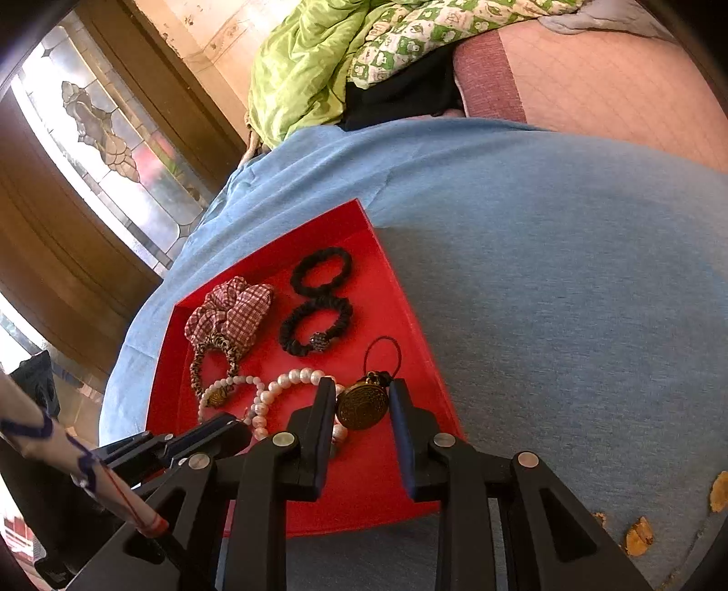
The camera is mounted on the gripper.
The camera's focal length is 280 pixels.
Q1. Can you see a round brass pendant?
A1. yes

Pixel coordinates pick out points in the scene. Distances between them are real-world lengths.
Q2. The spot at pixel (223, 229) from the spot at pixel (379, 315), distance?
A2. ~33.2 cm

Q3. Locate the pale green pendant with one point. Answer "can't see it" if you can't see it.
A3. can't see it

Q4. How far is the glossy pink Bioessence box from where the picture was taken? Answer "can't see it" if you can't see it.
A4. can't see it

